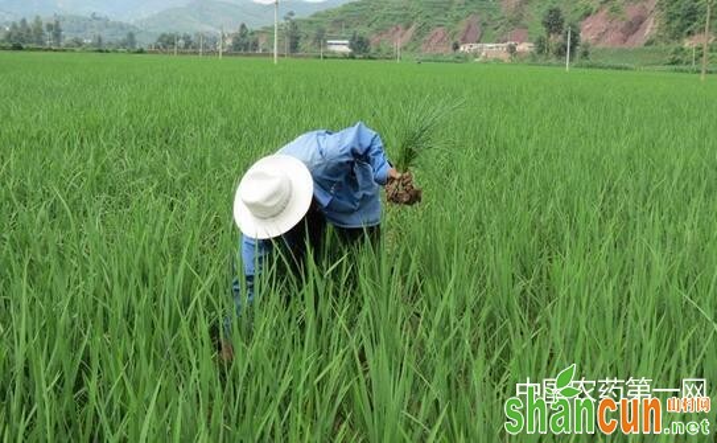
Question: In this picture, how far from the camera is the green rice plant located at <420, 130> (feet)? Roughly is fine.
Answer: 14 feet

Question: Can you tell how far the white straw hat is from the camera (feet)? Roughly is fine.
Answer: 12 feet

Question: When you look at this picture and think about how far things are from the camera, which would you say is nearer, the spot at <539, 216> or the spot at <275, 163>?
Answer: the spot at <275, 163>

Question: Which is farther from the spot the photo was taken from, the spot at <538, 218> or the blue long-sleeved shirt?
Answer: the spot at <538, 218>

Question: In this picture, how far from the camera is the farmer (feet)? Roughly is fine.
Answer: 12 feet

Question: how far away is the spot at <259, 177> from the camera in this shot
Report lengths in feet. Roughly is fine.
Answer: 12 feet

